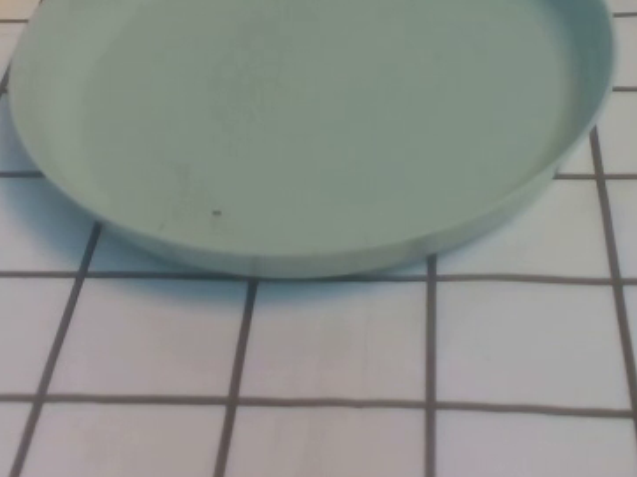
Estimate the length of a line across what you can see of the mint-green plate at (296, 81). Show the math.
True size ≈ 19.4 cm
Edges: (11, 80), (609, 80)
Size in pixels = 609 − 11 = 598 px
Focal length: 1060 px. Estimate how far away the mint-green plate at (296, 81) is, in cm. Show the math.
Distance = focal length × true size ÷ size in pixels = 1060 × 19.4 ÷ 598 = 34.4 cm
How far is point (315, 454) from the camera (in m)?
0.265
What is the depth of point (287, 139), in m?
0.347
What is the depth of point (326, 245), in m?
0.313
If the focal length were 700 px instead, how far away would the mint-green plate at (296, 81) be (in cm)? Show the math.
Distance = focal length × true size ÷ size in pixels = 700 × 19.4 ÷ 598 = 22.7 cm
